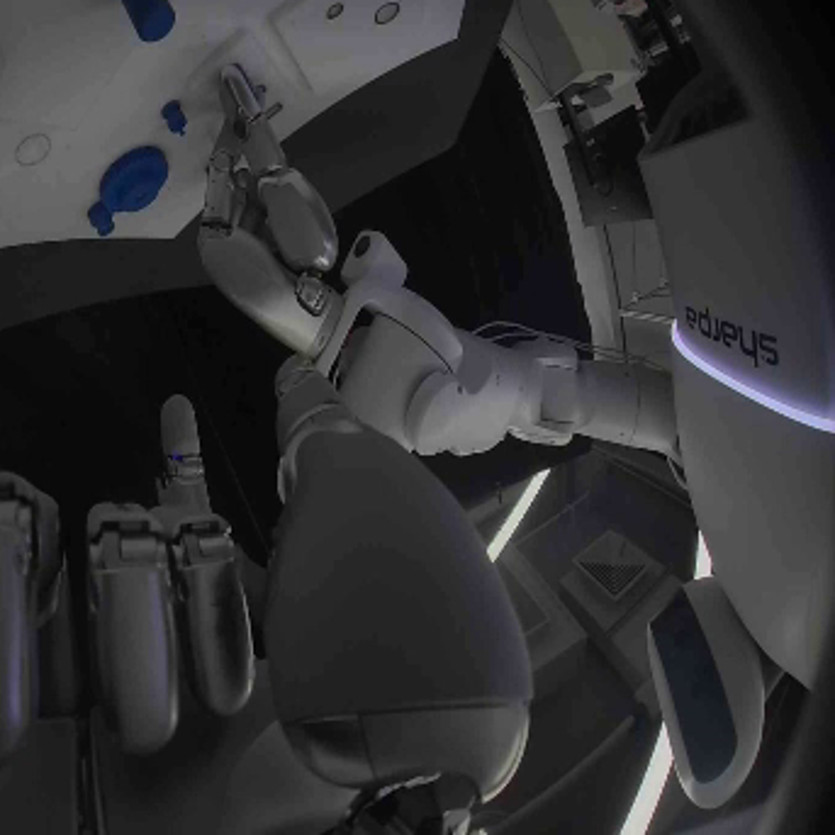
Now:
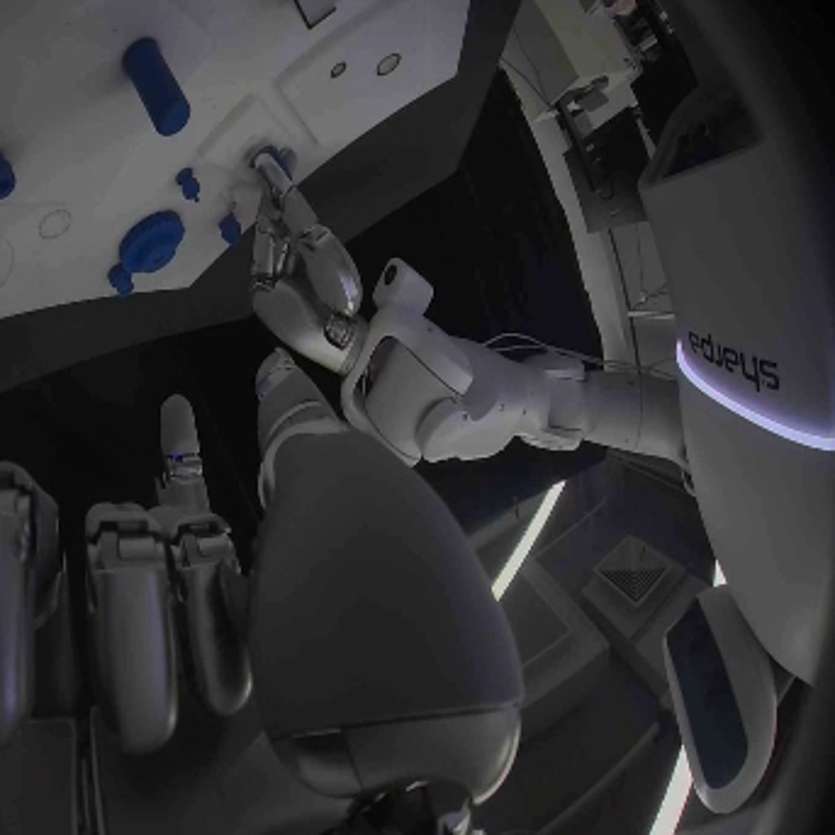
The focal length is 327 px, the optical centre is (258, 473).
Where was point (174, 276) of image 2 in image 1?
[156, 221]
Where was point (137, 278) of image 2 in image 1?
[118, 219]
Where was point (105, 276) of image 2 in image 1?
[85, 214]
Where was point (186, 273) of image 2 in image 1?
[170, 220]
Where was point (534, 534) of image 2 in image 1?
[515, 522]
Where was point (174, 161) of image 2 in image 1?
[160, 92]
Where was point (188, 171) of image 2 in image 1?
[175, 104]
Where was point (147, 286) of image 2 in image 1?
[128, 230]
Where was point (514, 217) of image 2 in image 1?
[511, 204]
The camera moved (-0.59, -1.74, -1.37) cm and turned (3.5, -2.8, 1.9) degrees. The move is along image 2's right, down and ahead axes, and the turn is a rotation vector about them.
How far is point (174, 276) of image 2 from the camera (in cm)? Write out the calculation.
Match in image 1: (156, 221)
Lens distortion: too large to triangulate
Depth by eye ~ 35.9 cm
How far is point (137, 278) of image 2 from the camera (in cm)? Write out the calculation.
Match in image 1: (118, 219)
Lens distortion: too large to triangulate
Depth by eye ~ 30.8 cm
